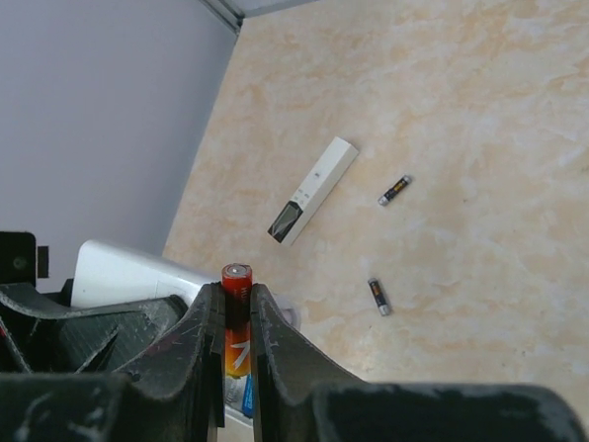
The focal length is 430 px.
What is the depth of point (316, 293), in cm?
51.8
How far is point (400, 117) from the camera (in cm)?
51.5
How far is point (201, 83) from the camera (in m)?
0.809
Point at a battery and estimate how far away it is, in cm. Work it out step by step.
Location: (235, 271)
Endpoints: (237, 263), (237, 377)
Apparent size = 377 - 263 = 114 px
True size: about 3.9 cm
Depth = focal length * true size / apparent size = 430 * 3.9 / 114 = 14.7 cm
